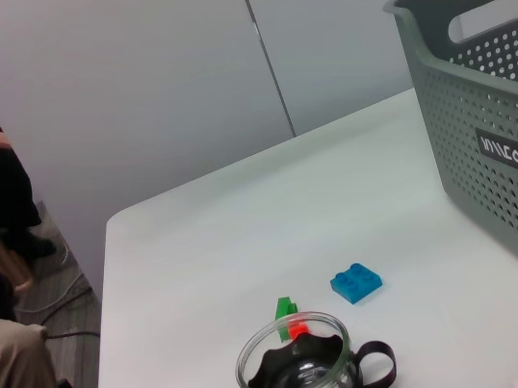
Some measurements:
Does a 5cm opening suffice to grasp the blue block at column 358, row 281 across its width? Return a boolean.
True
which is nearer, the blue block at column 358, row 281 or the cup at column 315, row 358
The cup.
